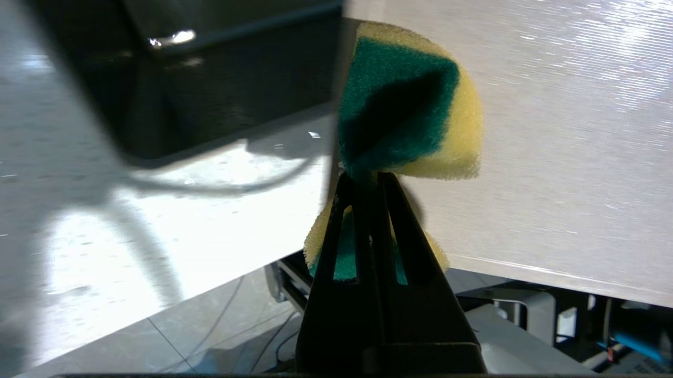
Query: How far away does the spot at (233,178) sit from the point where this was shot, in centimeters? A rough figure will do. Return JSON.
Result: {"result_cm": 21}
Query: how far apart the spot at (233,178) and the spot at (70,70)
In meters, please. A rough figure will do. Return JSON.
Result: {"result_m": 0.09}
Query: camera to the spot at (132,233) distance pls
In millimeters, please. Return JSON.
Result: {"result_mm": 198}
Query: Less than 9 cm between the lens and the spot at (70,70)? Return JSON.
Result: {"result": false}
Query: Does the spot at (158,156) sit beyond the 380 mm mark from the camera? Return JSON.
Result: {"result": false}
